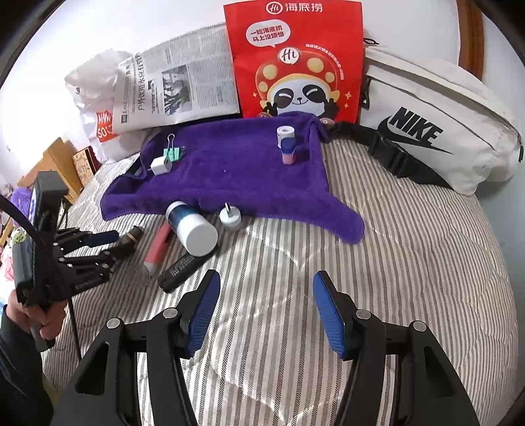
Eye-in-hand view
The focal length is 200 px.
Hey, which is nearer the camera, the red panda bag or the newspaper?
red panda bag
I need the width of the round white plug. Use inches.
1.1
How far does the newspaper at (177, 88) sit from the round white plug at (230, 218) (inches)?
12.4
